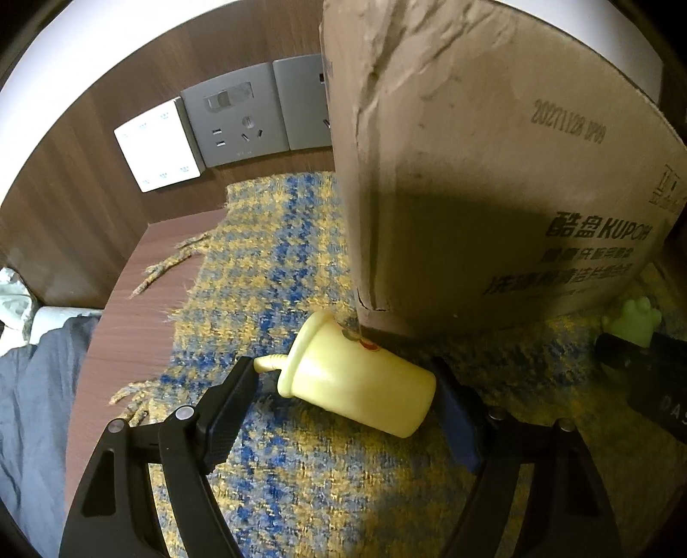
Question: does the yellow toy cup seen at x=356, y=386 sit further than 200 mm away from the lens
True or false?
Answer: false

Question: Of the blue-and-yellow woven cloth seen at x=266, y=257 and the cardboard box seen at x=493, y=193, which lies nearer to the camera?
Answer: the cardboard box

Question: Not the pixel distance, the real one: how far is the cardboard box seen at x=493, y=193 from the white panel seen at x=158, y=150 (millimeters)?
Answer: about 256 mm

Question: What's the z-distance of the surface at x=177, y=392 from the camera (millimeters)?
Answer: about 120 mm

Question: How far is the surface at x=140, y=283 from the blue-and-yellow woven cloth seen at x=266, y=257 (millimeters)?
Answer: about 137 mm

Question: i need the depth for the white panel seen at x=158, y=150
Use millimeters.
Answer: about 169 mm

